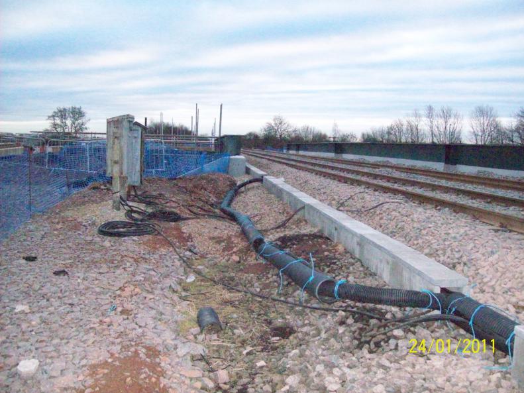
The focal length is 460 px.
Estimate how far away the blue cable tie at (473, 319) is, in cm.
430.5
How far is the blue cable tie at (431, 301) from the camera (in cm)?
473.0
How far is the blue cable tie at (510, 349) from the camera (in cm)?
385.5
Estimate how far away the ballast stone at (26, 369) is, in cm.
383.4
